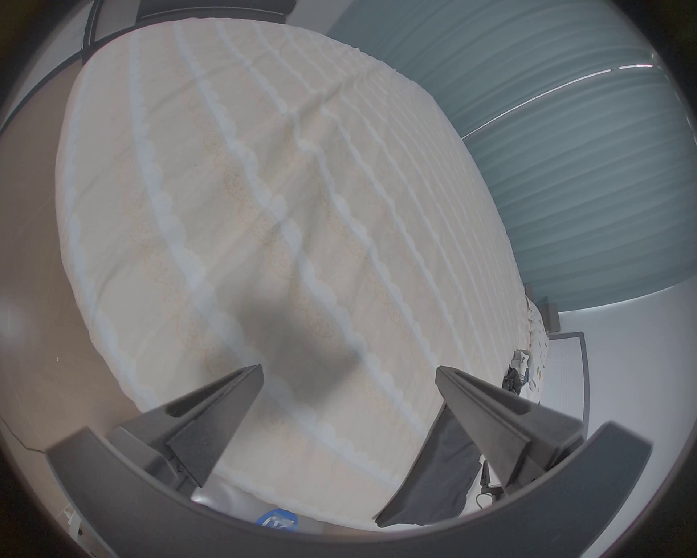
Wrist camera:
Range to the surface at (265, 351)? The surface at (265, 351) appears at a camera distance of 119 millimetres.
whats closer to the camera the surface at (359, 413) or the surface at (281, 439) Of the surface at (359, 413) and the surface at (281, 439), the camera is closer to the surface at (281, 439).
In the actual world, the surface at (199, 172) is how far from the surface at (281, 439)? A straight line from the surface at (199, 172) to the surface at (281, 439) would be 209 millimetres long.
